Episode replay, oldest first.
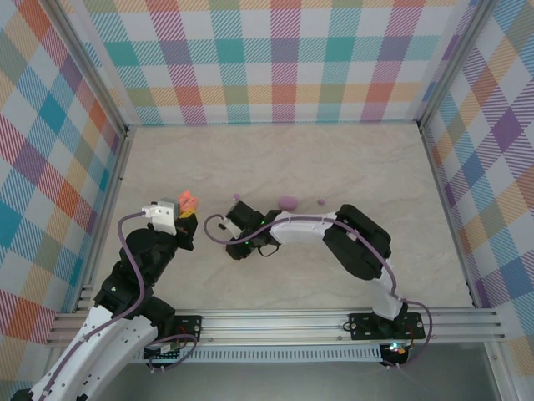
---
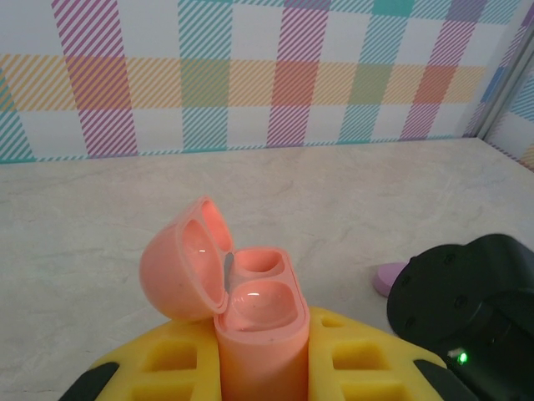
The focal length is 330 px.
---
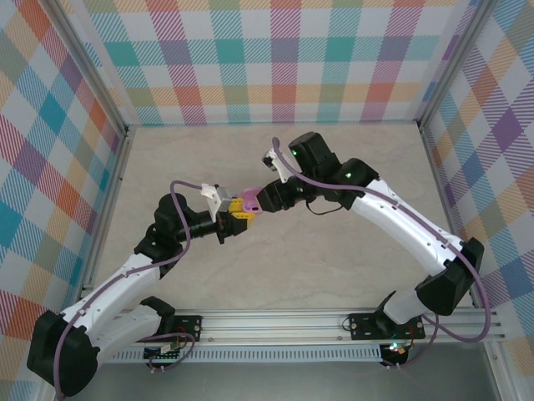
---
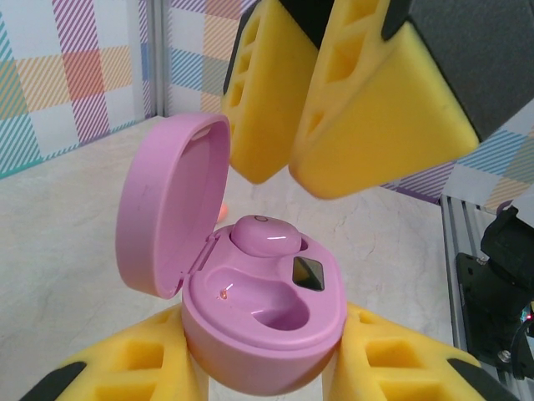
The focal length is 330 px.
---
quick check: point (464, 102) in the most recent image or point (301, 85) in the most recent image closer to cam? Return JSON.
{"answer": "point (464, 102) in the most recent image"}
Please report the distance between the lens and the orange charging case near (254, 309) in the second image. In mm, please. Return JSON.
{"answer_mm": 78}
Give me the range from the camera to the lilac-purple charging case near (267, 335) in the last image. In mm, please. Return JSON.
{"answer_mm": 61}
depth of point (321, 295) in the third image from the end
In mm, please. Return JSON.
{"answer_mm": 403}
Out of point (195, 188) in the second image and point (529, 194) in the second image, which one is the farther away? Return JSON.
{"answer": "point (529, 194) in the second image"}
